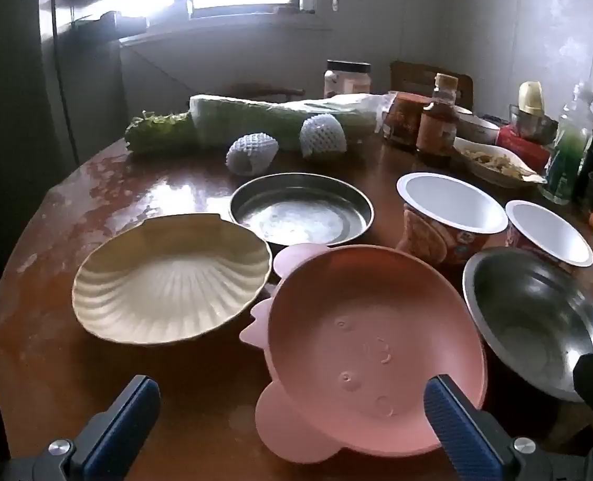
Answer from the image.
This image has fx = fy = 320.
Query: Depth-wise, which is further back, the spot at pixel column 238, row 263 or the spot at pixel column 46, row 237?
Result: the spot at pixel column 46, row 237
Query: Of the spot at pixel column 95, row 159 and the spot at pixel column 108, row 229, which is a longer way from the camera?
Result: the spot at pixel column 95, row 159
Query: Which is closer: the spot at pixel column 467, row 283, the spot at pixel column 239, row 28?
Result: the spot at pixel column 467, row 283
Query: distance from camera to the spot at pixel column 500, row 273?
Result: 0.219 m
